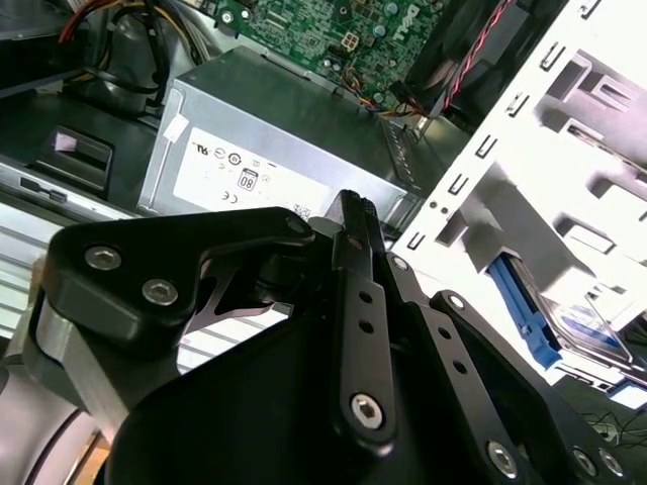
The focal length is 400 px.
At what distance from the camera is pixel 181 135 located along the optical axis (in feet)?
0.673

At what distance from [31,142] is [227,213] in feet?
0.695

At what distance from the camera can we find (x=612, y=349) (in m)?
0.310

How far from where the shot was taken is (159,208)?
0.748 feet

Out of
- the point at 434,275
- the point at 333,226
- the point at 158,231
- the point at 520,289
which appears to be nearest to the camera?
the point at 158,231

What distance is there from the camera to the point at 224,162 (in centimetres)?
21.2

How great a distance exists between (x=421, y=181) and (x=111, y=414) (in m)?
0.208

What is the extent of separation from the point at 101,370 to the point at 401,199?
0.178m

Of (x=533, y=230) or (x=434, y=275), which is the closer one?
(x=533, y=230)

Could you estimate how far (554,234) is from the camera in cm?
28.9

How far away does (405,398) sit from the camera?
0.258 ft

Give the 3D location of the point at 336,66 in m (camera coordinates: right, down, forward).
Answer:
(0.011, -0.134, 0.307)

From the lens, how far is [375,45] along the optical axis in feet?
1.003

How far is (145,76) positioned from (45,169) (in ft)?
0.506

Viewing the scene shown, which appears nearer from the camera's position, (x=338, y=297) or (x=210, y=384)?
(x=210, y=384)

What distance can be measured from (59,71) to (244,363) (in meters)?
0.323

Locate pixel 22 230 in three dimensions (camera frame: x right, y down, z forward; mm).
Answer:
(-171, -5, 226)

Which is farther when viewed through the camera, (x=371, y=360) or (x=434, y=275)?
(x=434, y=275)

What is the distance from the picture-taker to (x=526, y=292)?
32.8cm

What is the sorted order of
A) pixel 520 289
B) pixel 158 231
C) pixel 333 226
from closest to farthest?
pixel 158 231 → pixel 333 226 → pixel 520 289

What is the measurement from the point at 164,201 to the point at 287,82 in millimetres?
134

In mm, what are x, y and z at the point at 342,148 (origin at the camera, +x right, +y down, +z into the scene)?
(11, -52, 224)

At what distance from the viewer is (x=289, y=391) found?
0.230 feet
